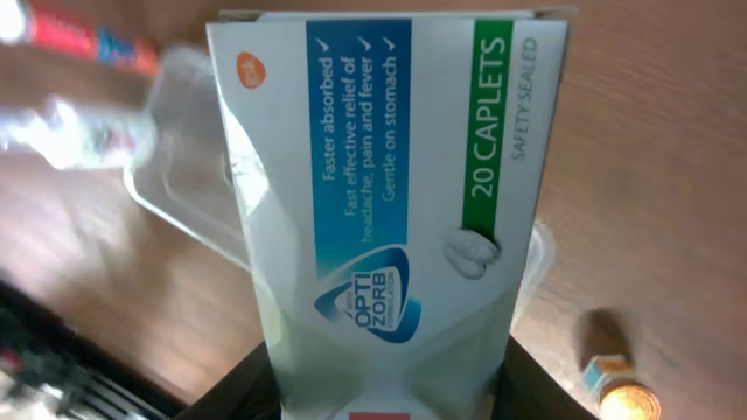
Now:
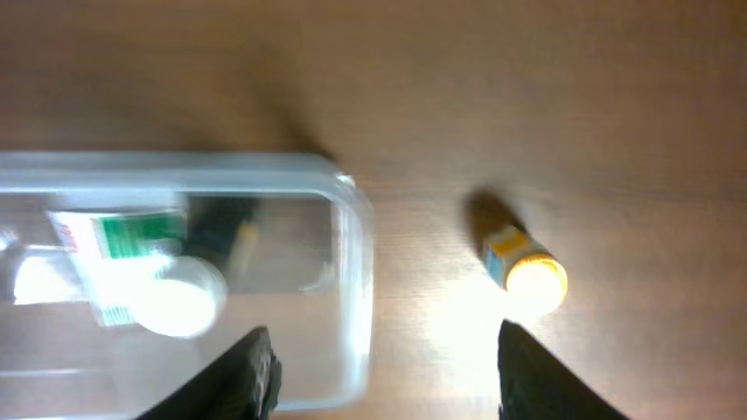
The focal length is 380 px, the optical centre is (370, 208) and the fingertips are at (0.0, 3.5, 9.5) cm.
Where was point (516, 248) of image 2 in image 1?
[620, 373]
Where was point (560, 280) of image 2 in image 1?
[648, 416]
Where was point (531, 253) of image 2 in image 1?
[632, 383]
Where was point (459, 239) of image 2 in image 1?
[569, 343]
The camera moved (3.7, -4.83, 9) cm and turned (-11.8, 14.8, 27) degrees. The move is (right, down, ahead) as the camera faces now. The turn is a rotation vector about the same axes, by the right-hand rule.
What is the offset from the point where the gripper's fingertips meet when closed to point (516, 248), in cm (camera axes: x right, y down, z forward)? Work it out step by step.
Match in image 1: (620, 373)
Lens distortion: small
Corrected for the turn = (620, 373) rotated by (11.8, -14.8, -27) degrees = (516, 186)
Shift in y = 186 - 248 = -62 px
Pixels from centre = 186 - 208 = -22 px
Depth = (focal length × move down - pixels from centre × move ahead) / shift = (380 × (-4.83) - (-22) × 9) / (-62) = (-1835.4 - (-198)) / (-62) = -1637.4 / (-62) = 26.4 cm
Right of the camera = (x - centre x) × depth / focal length = (516 - 370) × 26.4 / 380 = 10.1 cm
Down from the camera = (y - centre y) × depth / focal length = (248 - 208) × 26.4 / 380 = 2.8 cm
Offset = (right, down, depth) - fingertips = (10.1, 2.8, 26.4) - (0.0, 3.5, 9.5) = (10.1, -0.7, 16.9) cm
Would closing now pinch that exact spot? no
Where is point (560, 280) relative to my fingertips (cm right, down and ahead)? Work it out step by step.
Match in image 1: (648, 416)
Lens distortion: small
Corrected for the turn = (648, 416) rotated by (11.8, -14.8, -27) degrees = (545, 207)
Shift in y = 207 - 280 = -73 px
Pixels from centre = 207 - 208 = -1 px
Depth = (focal length × move down - pixels from centre × move ahead) / shift = (380 × (-4.83) - (-1) × 9) / (-73) = (-1835.4 - (-9)) / (-73) = -1826.4 / (-73) = 25.0 cm
Right of the camera ≈ 12.6 cm
Down from the camera ≈ 4.8 cm
Offset = (right, down, depth) - fingertips = (12.6, 4.8, 25.0) - (0.0, 3.5, 9.5) = (12.6, 1.3, 15.5) cm
Would closing now pinch that exact spot? no
